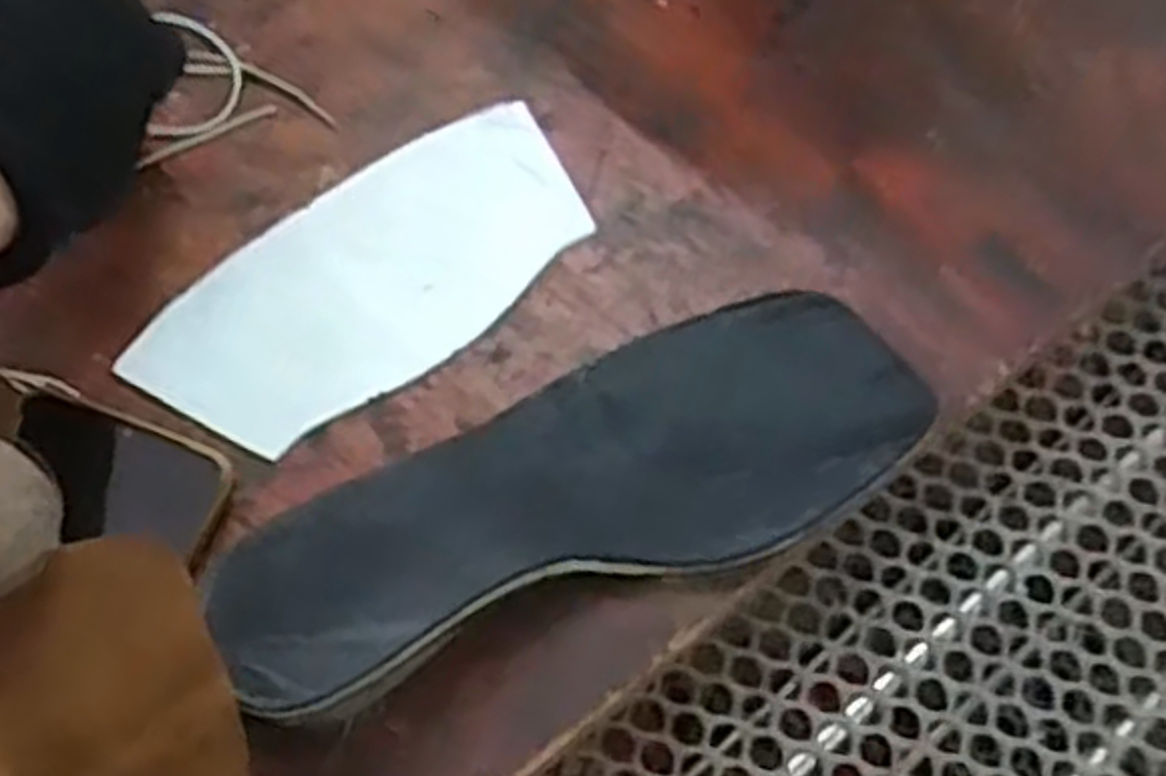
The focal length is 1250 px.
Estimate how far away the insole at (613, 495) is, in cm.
38.5
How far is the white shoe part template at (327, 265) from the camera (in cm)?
43.9
